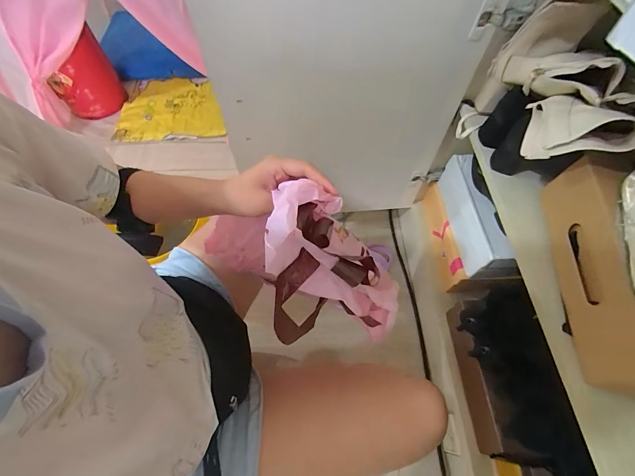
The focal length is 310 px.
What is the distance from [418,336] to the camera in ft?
3.066

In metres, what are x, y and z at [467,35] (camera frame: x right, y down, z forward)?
(0.248, -0.335, 0.518)

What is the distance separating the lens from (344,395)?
449 millimetres

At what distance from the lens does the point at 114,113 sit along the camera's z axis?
53.98 inches

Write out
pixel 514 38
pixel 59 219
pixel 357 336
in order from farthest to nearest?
1. pixel 357 336
2. pixel 514 38
3. pixel 59 219

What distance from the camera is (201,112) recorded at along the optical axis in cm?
137.2

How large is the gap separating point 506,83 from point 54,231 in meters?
0.678

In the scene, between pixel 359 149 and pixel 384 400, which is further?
pixel 359 149

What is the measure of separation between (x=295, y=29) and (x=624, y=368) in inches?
28.80

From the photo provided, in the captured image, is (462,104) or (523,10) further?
(462,104)

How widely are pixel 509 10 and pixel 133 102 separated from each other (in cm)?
152.2

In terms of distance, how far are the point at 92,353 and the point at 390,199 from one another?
0.822 meters

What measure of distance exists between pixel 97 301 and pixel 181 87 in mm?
1444

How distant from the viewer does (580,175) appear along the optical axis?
451 mm

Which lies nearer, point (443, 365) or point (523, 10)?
point (523, 10)

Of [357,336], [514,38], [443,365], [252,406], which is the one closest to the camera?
[252,406]

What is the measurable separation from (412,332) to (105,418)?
85.0 cm

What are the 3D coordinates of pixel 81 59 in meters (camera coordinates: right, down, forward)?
(-0.927, -0.700, 1.232)

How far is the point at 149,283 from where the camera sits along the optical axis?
0.334m

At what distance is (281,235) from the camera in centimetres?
29.1

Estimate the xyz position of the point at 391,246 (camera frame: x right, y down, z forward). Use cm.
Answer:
(25.8, 3.1, 109.7)

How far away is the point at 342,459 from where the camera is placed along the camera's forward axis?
41.2 centimetres

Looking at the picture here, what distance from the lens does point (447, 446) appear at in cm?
74.5
